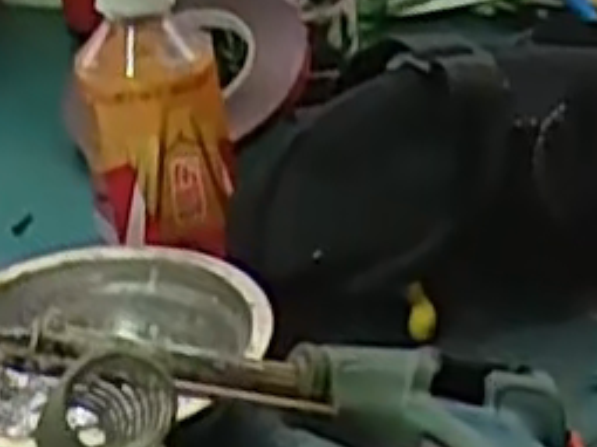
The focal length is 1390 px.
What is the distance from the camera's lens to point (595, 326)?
1.777 feet

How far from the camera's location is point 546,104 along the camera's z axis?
0.539 metres

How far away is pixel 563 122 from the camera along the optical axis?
21.32 inches

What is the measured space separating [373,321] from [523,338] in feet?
0.198

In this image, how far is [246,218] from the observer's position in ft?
1.791

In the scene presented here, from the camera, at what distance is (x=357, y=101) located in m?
0.550

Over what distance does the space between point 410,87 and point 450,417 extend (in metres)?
0.155

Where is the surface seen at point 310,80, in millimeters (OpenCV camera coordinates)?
(7, -70, 690)

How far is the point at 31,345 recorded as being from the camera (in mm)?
408

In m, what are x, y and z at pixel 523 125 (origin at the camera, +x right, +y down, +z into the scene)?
(0.088, -0.039, 0.540)

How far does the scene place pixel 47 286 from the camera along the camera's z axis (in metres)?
0.557

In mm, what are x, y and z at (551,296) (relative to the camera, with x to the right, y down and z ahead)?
(101, 29, 551)

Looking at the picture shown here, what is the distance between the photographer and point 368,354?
44.3 centimetres

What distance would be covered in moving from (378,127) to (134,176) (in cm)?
10.6

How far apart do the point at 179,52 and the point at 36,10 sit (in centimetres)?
31.9

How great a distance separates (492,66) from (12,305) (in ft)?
0.674

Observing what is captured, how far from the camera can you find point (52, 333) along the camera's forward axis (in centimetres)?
41.8
